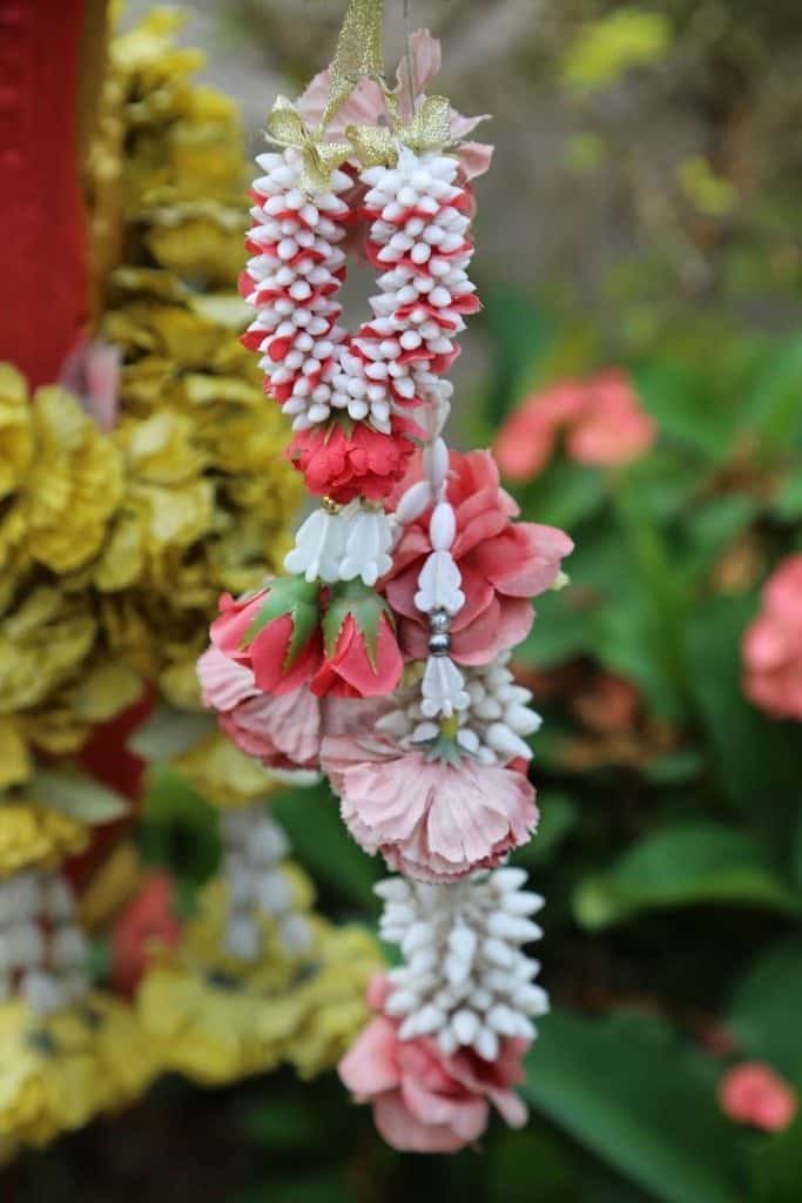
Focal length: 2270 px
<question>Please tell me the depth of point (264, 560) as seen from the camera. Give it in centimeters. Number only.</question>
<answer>75.5</answer>
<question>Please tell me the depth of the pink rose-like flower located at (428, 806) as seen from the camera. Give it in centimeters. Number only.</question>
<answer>58.2</answer>
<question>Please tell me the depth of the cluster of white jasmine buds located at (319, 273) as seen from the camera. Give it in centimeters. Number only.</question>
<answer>55.7</answer>
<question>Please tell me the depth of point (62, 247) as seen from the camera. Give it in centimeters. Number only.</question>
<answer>74.2</answer>
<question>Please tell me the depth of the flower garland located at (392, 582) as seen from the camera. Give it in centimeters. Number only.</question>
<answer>59.4</answer>
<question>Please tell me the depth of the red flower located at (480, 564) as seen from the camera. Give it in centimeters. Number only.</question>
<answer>59.8</answer>
